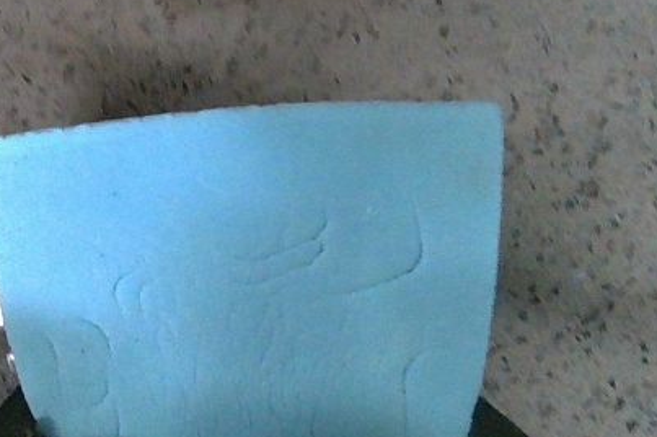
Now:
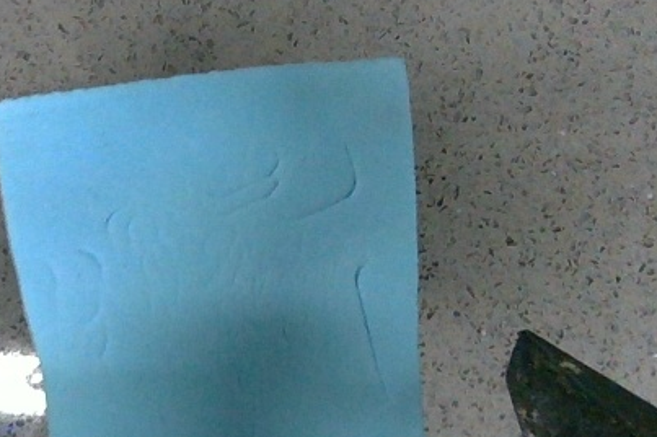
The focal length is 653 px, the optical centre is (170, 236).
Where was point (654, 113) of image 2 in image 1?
out of view
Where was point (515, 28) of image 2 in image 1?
out of view
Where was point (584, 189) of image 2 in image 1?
out of view
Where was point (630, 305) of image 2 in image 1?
out of view
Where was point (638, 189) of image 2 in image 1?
out of view
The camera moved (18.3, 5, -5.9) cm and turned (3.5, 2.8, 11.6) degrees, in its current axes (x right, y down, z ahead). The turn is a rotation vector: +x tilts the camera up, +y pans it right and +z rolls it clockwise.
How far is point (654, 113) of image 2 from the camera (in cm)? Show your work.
In image 1: out of view, so can't triangulate
Depth ≈ 21.9 cm
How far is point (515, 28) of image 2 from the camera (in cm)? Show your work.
In image 1: out of view, so can't triangulate
Depth ≈ 21.5 cm
